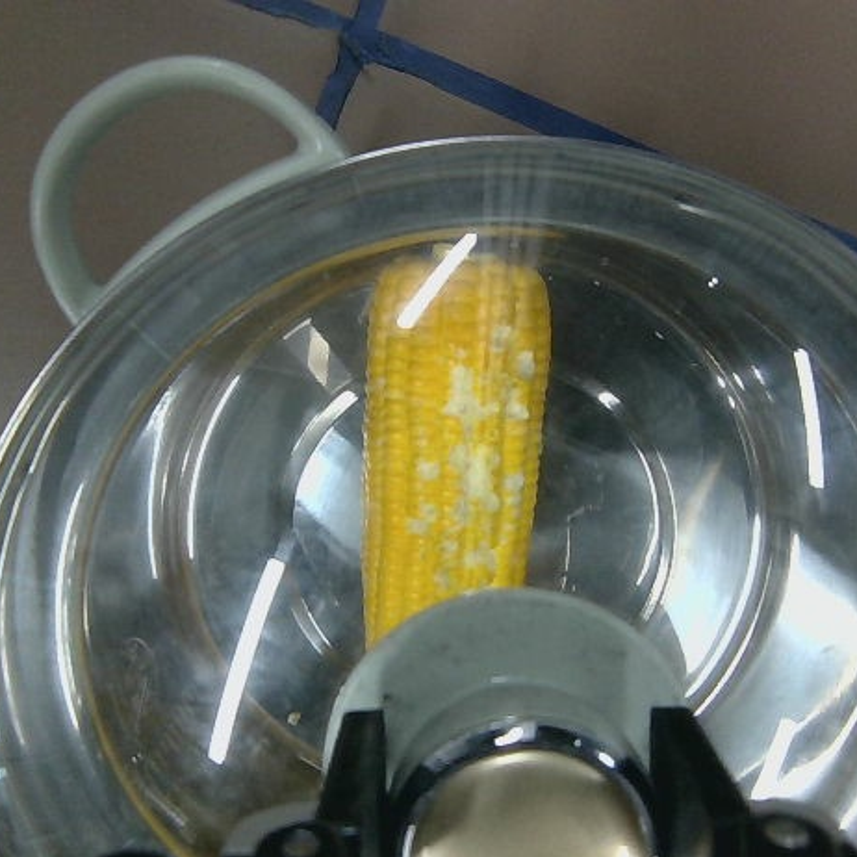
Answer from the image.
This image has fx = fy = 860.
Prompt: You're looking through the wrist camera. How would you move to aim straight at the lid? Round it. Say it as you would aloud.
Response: right by nine centimetres / up by four centimetres

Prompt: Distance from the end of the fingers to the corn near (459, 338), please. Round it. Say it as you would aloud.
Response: ten centimetres

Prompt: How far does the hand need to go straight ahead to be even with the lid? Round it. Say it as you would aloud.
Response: eleven centimetres

